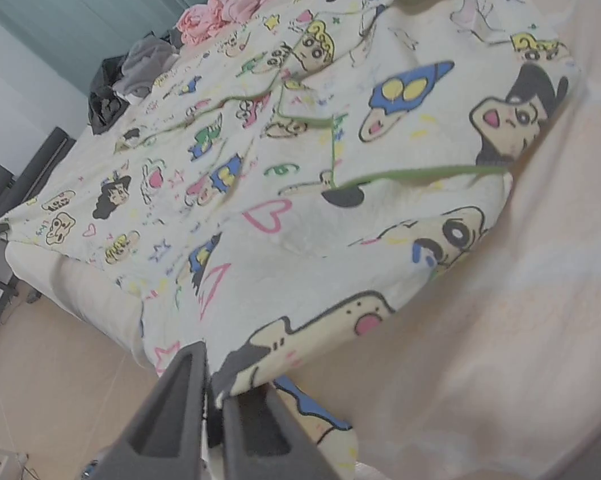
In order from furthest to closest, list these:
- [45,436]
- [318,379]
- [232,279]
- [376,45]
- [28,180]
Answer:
[28,180] → [45,436] → [376,45] → [318,379] → [232,279]

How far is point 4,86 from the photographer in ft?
4.85

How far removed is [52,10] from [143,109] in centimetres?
220.1

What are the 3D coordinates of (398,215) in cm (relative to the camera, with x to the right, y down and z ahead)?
(4.2, -1.0, 12.9)

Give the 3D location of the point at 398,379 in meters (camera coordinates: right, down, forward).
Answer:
(0.039, 0.053, 0.112)

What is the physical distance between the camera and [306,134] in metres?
0.20

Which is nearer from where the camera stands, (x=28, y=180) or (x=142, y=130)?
(x=142, y=130)

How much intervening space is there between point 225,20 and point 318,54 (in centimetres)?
41.0

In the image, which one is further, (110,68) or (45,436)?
(45,436)

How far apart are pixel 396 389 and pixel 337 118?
145mm

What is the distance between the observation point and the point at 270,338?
0.260 feet

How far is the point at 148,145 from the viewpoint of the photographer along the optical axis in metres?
0.33

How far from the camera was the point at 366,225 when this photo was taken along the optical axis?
127 millimetres

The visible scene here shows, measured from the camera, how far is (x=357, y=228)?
0.12m

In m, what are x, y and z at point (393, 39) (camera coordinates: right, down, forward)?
(0.069, -0.125, 0.171)

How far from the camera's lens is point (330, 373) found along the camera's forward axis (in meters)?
0.12

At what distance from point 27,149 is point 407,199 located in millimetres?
3099

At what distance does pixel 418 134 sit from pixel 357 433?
0.12m

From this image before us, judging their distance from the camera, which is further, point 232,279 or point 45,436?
point 45,436

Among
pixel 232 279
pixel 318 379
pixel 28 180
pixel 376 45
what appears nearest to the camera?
pixel 232 279

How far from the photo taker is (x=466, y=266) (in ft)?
0.38

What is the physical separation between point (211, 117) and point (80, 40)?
248.3 cm

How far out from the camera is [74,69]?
70.84 inches
